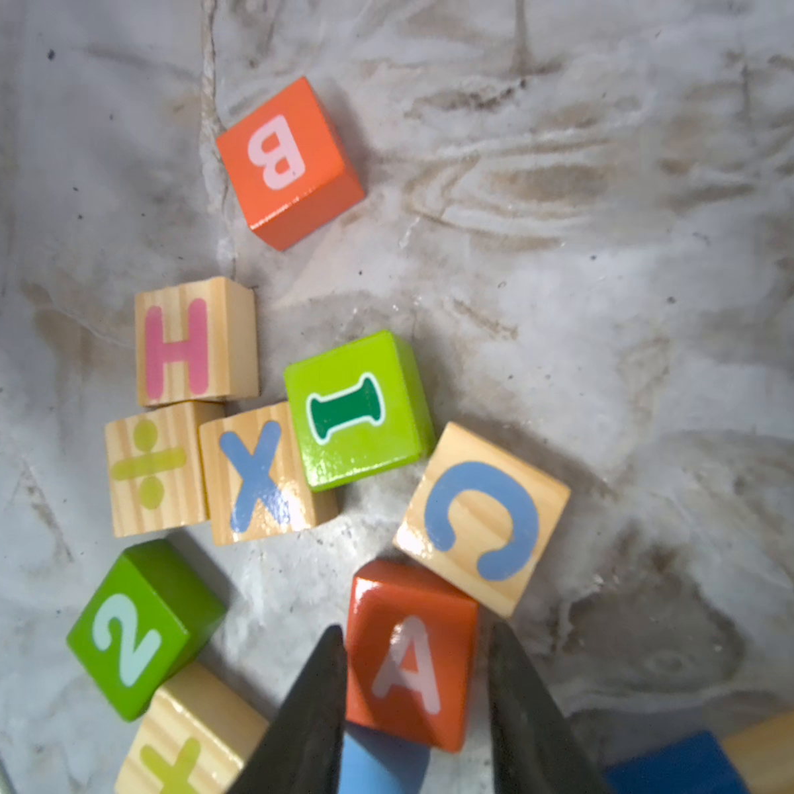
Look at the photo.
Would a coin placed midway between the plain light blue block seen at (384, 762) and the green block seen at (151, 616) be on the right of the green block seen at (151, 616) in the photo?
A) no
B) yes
B

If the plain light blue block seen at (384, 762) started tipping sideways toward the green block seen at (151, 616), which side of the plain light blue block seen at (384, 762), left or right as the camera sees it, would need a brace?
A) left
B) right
A

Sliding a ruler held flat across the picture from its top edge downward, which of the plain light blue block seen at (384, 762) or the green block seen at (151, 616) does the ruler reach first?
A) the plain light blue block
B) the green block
B

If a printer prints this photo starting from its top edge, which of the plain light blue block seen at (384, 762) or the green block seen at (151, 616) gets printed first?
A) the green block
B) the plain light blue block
A

